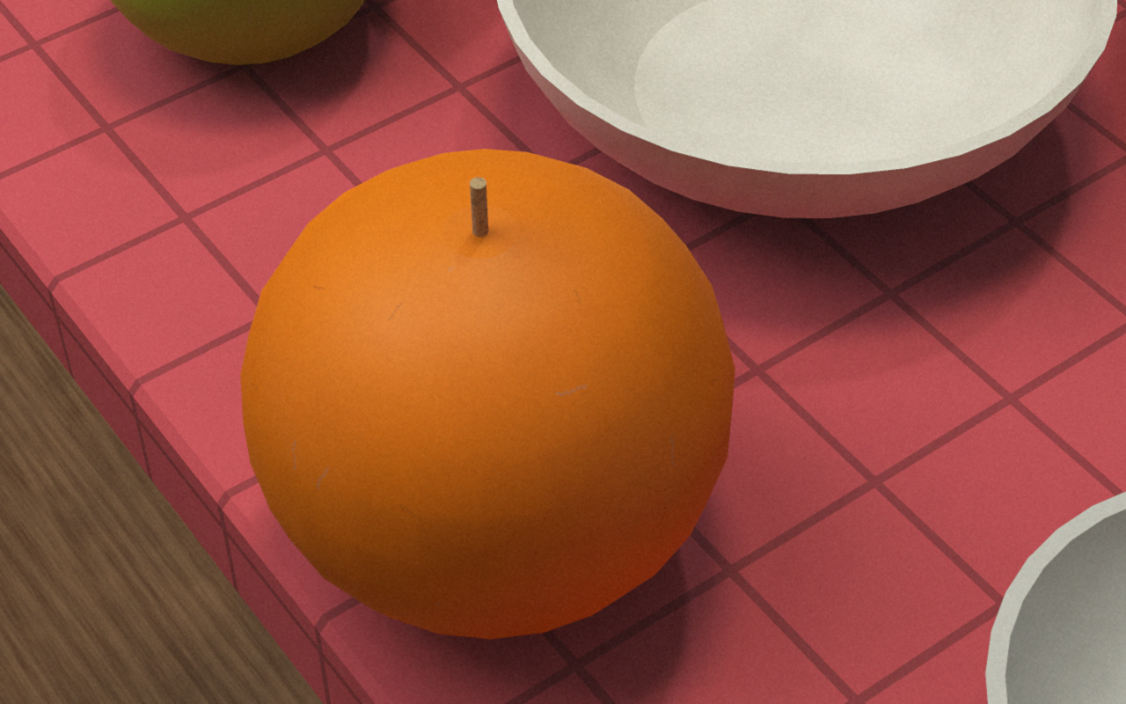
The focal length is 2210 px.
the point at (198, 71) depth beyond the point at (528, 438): 151 millimetres
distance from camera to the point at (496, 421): 327 millimetres
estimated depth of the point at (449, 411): 327 millimetres
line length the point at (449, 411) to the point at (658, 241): 47 millimetres
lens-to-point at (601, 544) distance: 338 millimetres
